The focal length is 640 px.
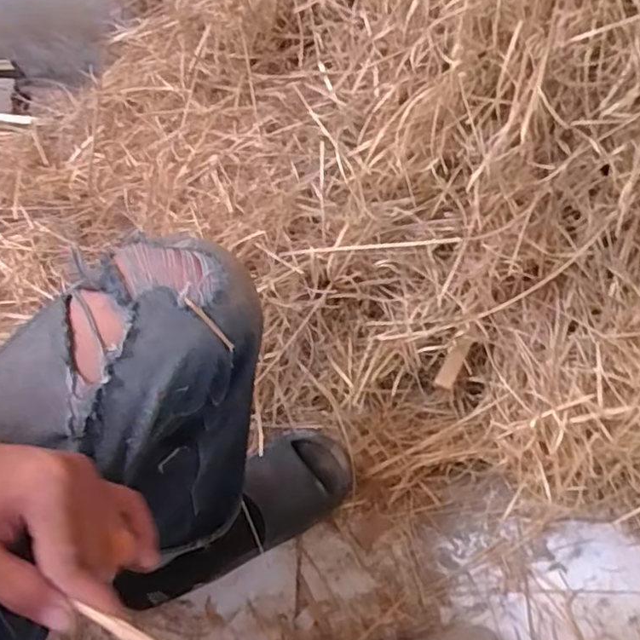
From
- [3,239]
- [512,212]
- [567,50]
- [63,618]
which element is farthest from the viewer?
[3,239]

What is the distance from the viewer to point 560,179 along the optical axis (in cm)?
70.9

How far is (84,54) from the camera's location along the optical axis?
119.5 centimetres

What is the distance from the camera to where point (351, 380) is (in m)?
0.839

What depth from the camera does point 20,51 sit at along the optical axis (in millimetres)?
1201

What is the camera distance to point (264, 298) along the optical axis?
2.590 feet

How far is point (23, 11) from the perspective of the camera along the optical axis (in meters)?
1.154

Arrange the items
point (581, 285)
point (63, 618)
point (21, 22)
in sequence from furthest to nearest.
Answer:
point (21, 22) > point (581, 285) > point (63, 618)

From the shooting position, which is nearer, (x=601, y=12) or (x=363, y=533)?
(x=601, y=12)

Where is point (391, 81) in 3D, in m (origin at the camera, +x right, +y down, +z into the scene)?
(0.076, -0.254, 0.690)

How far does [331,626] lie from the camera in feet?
2.575

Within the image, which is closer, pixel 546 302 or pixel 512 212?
pixel 512 212

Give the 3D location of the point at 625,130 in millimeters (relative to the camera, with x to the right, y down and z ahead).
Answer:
(317, -196, 677)

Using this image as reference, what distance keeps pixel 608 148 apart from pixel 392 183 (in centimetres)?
22.8

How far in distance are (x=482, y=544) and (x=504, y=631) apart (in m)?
0.106

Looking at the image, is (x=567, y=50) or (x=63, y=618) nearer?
(x=63, y=618)

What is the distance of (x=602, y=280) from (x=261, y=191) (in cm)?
43.5

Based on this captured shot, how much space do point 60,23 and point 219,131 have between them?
1.861 feet

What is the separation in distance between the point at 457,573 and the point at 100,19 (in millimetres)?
1064

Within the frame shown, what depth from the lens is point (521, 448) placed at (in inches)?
32.09

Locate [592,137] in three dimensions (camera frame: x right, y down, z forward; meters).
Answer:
(0.281, -0.188, 0.672)

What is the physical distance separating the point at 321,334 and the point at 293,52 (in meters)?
0.379

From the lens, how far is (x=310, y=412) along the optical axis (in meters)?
0.870
